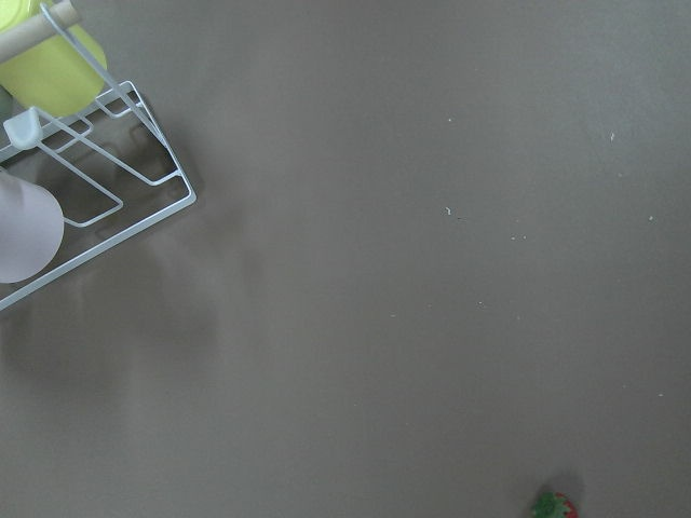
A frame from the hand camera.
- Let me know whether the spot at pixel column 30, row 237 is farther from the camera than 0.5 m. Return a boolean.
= false
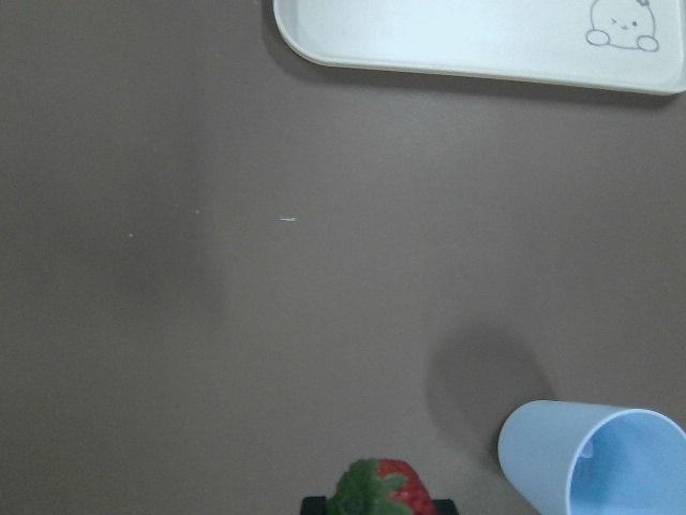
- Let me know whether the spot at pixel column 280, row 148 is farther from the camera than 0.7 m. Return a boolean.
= false
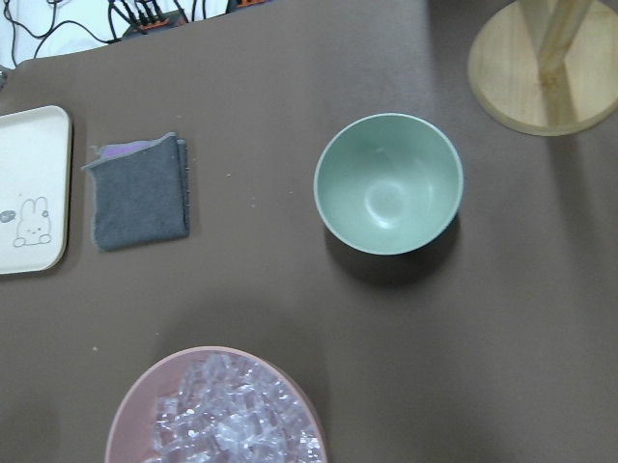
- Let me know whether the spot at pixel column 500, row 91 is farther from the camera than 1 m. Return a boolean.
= false
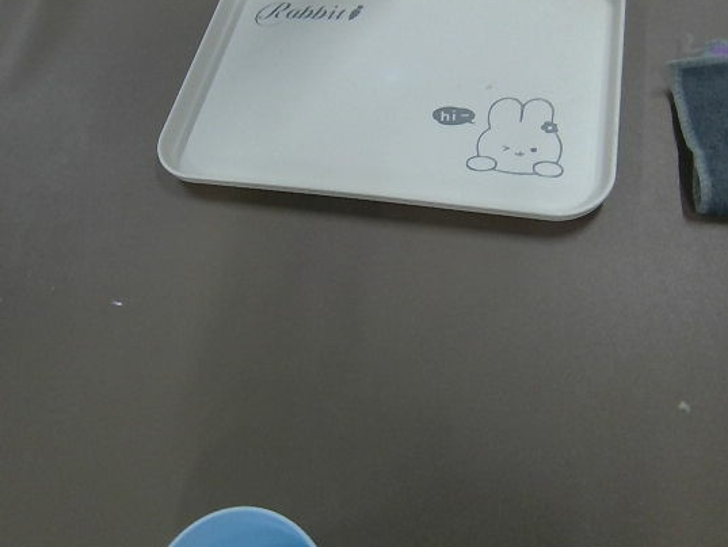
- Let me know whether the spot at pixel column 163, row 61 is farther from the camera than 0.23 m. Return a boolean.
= true
